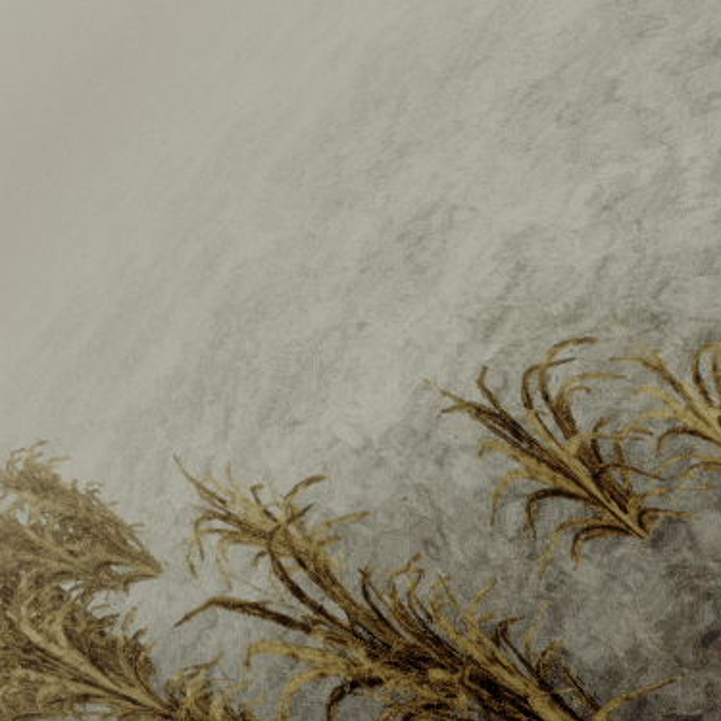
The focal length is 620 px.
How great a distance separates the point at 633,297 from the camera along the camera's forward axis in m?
4.74

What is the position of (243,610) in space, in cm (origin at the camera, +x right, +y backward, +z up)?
(-55, -287, -112)

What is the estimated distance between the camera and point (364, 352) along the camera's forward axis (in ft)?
21.1

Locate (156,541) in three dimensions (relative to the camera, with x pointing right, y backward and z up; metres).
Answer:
(-2.40, -7.13, -2.08)

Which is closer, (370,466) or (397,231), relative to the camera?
(370,466)

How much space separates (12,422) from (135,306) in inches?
195

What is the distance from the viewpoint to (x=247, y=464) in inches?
266

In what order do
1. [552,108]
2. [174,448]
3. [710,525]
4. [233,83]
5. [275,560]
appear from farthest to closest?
[233,83]
[174,448]
[552,108]
[710,525]
[275,560]

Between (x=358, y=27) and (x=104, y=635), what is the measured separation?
1186cm

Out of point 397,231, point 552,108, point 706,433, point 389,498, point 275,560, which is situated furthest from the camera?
point 397,231

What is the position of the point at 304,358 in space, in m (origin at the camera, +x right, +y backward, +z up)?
(-0.68, -7.10, 0.05)

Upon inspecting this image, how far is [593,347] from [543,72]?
3851 mm

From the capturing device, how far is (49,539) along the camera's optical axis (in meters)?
6.28

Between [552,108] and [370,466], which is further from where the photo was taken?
[552,108]

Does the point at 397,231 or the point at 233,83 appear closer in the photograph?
the point at 397,231

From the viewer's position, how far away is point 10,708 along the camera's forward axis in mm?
5886

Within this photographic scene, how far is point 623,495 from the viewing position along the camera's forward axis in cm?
365

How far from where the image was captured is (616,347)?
461cm

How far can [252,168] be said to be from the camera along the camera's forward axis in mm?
12032

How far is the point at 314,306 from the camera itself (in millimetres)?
7580

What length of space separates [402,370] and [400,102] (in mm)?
4987

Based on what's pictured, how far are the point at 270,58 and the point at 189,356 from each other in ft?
36.5

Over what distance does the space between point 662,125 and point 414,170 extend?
2963 millimetres
